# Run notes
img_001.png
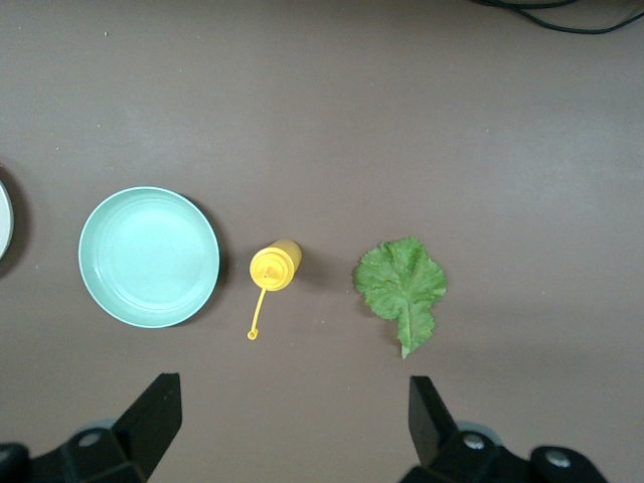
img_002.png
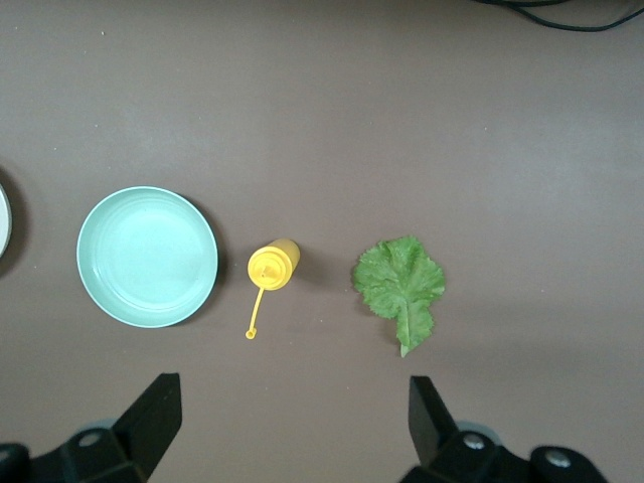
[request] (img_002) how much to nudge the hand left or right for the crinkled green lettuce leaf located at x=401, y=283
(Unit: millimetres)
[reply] 124 right
